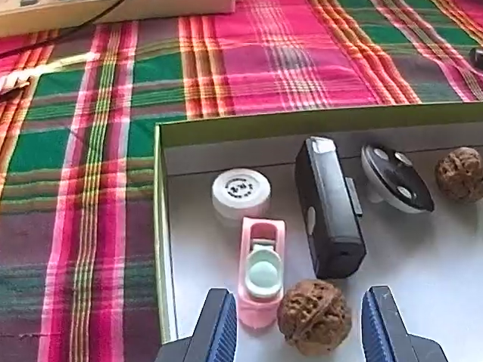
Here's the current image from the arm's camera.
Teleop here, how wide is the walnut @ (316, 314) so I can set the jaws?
1 in
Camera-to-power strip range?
14 in
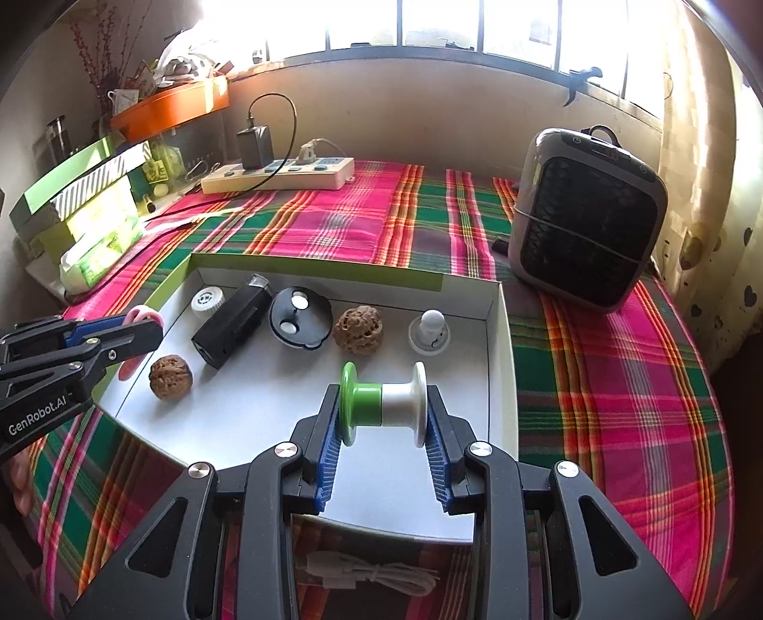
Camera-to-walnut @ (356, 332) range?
6 in
